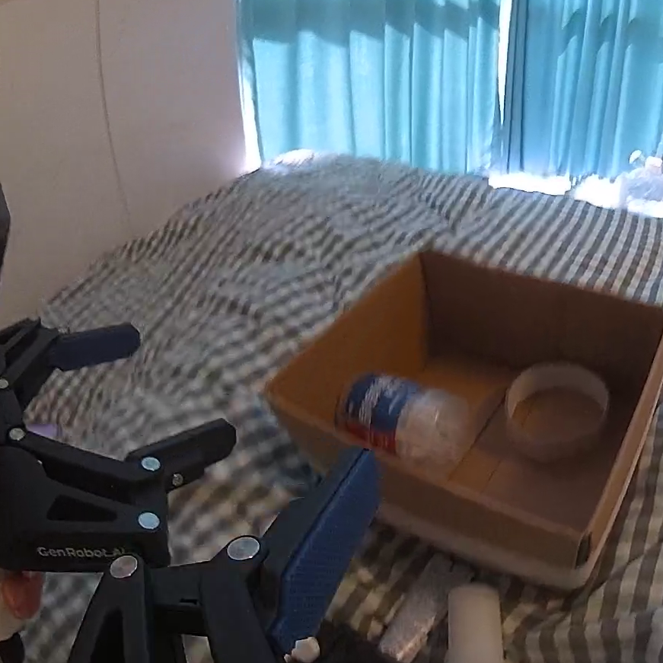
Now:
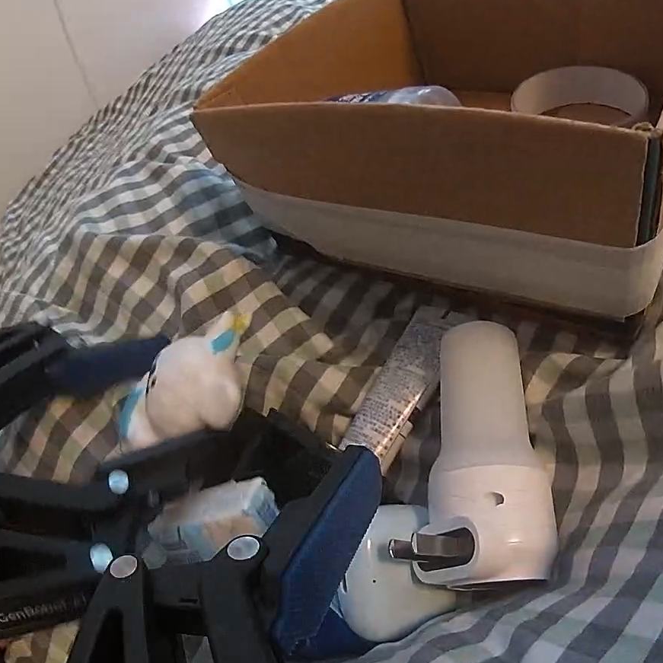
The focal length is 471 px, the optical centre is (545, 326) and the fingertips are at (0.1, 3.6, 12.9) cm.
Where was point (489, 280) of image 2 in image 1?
[483, 559]
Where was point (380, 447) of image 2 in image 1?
[407, 649]
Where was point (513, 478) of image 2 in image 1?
out of view
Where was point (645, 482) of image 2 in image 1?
out of view
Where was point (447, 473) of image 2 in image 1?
out of view
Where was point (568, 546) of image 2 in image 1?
out of view
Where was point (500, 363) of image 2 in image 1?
[487, 612]
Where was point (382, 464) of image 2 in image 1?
[408, 660]
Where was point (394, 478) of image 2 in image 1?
out of view
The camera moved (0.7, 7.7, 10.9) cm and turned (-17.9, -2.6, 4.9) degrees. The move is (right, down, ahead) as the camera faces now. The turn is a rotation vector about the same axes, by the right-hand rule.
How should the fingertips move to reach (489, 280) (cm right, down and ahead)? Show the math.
In image 1: (483, 559)
Lens distortion: too large to triangulate
Depth ≈ 18.7 cm
Right of the camera = (x - centre x) · depth / focal length = (489 - 545) · 18.7 / 471 = -2.2 cm
Down from the camera = (y - centre y) · depth / focal length = (280 - 326) · 18.7 / 471 = -1.8 cm
From the fingertips = (right, down, depth) - fingertips = (-2.2, -1.8, 18.7) - (0.1, 3.6, 12.9) = (-2.3, -5.4, 5.8) cm
Between the fingers? no
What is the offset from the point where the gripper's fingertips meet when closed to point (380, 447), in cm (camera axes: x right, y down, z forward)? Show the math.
In image 1: (407, 649)
Lens distortion: too large to triangulate
Depth ≈ 17.6 cm
Right of the camera ≈ -6.6 cm
Down from the camera ≈ 4.9 cm
From the fingertips = (right, down, depth) - fingertips = (-6.6, 4.9, 17.6) - (0.1, 3.6, 12.9) = (-6.7, 1.3, 4.7) cm
Between the fingers? no
